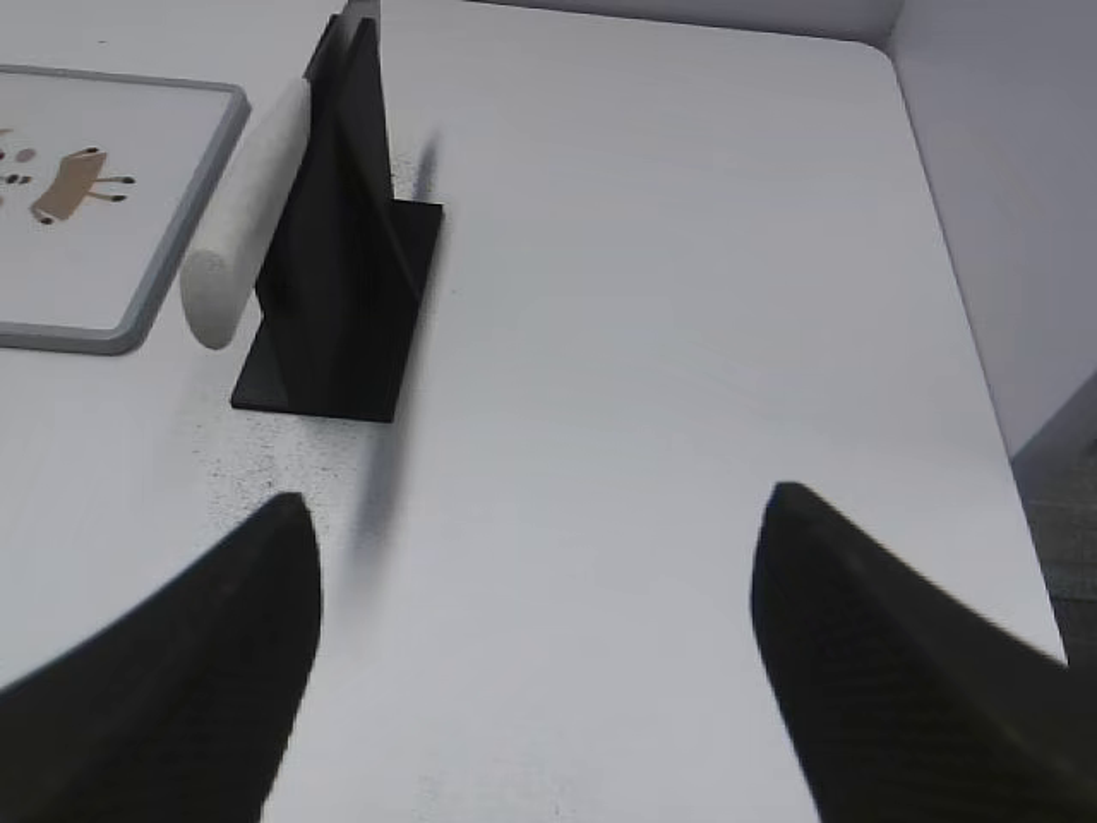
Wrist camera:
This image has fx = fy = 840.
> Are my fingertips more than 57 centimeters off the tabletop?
Nope.
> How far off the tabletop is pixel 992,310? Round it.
2 centimeters.
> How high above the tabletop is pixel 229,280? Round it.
15 centimeters.
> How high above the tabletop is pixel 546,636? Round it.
0 centimeters.
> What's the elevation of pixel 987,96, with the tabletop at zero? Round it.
7 centimeters.
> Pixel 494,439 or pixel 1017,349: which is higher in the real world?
Pixel 1017,349.
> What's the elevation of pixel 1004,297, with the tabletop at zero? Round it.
3 centimeters.
